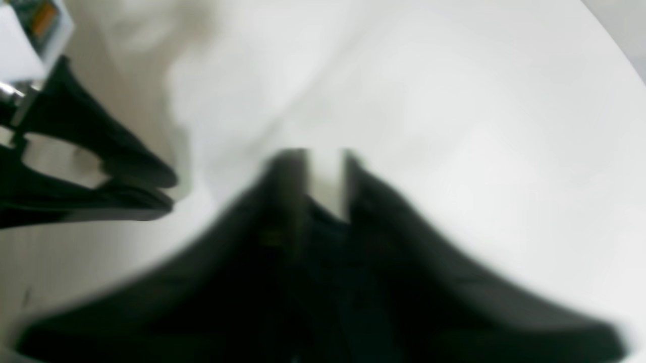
As far as I can tell, the point at (47, 260) is 7 in from the camera.
The picture puts the point at (146, 241) at a depth of 7 in.
The point at (63, 149) sits 7 in from the camera.
A string stretched from the point at (63, 149) to the point at (146, 241) would measure 3 in.
The distance from the camera to the point at (116, 257) is 7 in.
The point at (86, 242) has a depth from the camera of 7 in.
